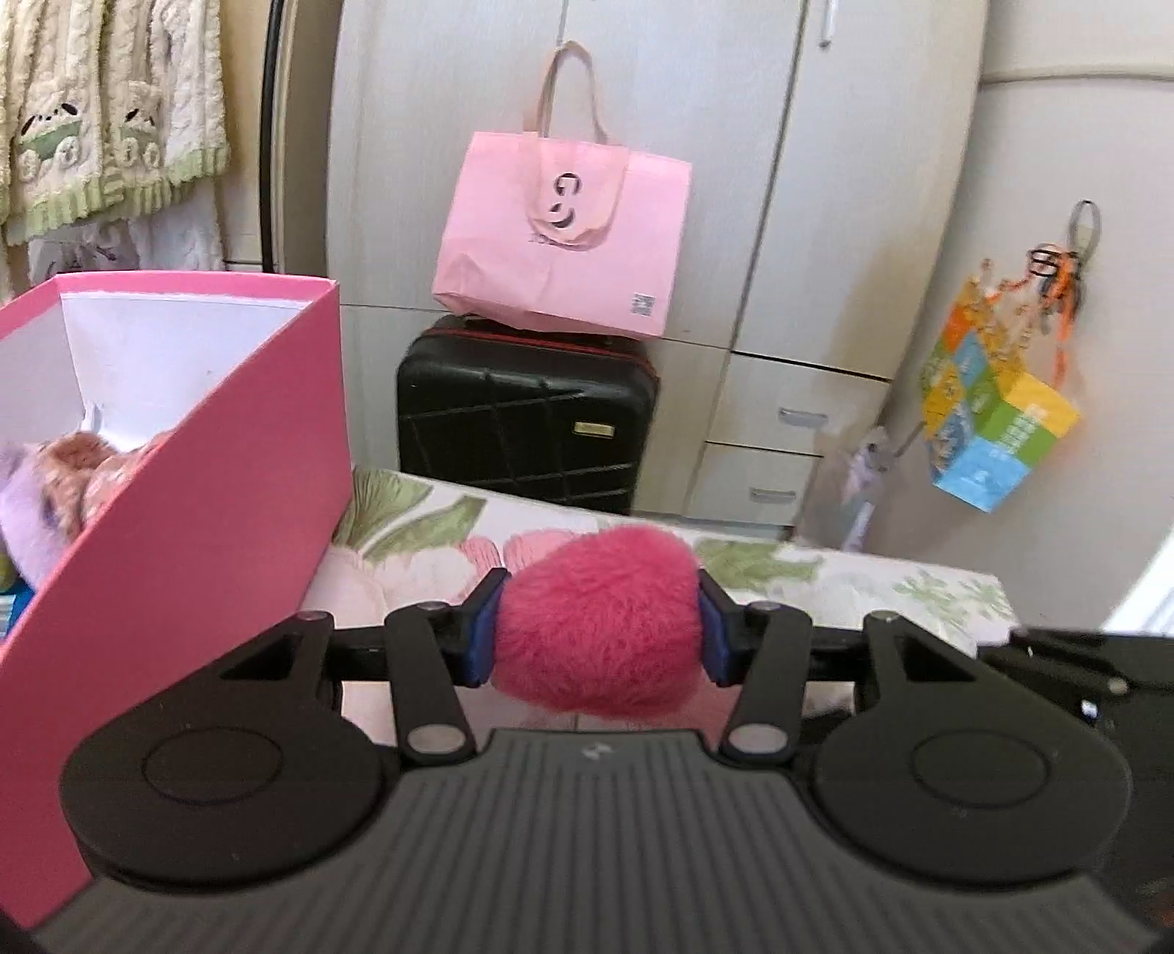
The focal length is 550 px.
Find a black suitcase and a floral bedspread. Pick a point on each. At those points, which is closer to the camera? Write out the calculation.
Black suitcase: at (503, 409), depth ≈ 71.2 cm
Floral bedspread: at (409, 538), depth ≈ 24.3 cm
Compare the depths: 24.3 < 71.2
Closer: floral bedspread
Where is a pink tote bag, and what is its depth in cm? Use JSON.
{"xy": [560, 233], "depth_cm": 68.8}
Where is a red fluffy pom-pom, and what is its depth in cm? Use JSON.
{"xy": [601, 624], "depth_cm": 12.7}
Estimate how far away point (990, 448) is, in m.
0.53
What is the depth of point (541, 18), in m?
0.61
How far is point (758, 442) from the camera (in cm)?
102.4
